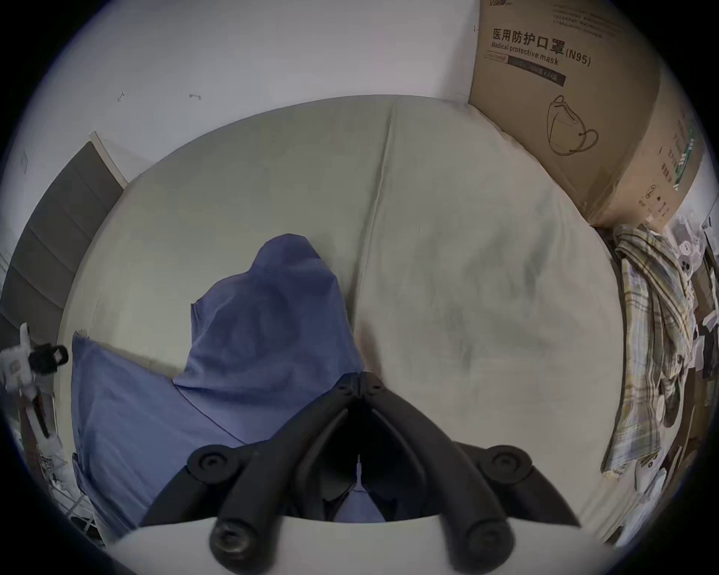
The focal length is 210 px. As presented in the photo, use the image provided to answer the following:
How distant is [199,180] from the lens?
29.8cm

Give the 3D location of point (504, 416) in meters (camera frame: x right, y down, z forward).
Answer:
(0.110, 0.097, 0.118)

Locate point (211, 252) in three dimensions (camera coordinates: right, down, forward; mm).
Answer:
(-170, -40, 204)

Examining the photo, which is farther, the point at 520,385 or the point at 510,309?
the point at 510,309

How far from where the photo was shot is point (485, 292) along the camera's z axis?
0.17 meters

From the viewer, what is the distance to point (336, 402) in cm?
7.9

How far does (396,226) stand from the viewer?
0.661 feet

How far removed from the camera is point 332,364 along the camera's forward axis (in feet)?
0.46

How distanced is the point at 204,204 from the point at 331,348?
0.30 m

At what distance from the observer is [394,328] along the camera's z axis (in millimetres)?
155

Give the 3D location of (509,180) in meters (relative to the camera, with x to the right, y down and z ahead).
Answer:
(0.227, -0.163, 0.242)

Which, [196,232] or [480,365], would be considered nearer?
[480,365]

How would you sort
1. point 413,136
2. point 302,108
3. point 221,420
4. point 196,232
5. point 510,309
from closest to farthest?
point 221,420 → point 510,309 → point 196,232 → point 413,136 → point 302,108

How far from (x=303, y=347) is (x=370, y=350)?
5.0 centimetres

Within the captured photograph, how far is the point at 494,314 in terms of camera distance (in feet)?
0.51

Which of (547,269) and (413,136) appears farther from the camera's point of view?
(413,136)

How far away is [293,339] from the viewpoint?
0.502 ft

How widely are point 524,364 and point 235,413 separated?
9.15 inches

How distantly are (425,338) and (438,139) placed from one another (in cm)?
34.2

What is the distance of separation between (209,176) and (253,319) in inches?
13.22

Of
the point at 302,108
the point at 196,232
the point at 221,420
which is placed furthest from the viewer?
the point at 302,108

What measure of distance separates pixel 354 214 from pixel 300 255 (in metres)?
0.07

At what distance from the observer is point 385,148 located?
0.918 ft
